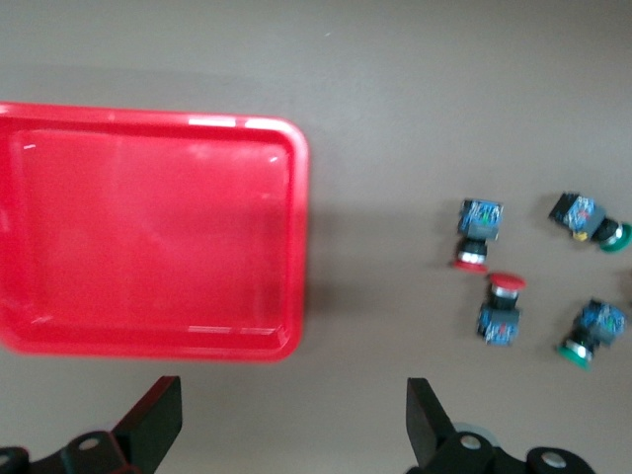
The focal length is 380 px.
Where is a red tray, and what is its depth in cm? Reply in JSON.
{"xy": [149, 227], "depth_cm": 42.2}
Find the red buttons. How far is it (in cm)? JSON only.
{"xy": [476, 232], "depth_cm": 41.0}
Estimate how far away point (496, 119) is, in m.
0.413
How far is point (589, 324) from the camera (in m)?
0.439
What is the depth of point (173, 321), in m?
0.445
